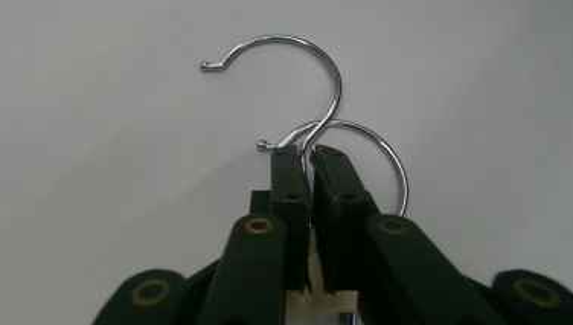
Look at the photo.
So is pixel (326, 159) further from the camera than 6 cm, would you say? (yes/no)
yes
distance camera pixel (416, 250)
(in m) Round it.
Close to 0.06 m.
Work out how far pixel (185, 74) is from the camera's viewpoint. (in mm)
The camera is 125 mm from pixel (185, 74).
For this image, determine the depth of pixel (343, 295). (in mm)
Around 87 mm.
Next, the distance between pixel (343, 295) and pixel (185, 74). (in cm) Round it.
approx 10 cm
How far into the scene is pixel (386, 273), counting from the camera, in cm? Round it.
About 6 cm from the camera.
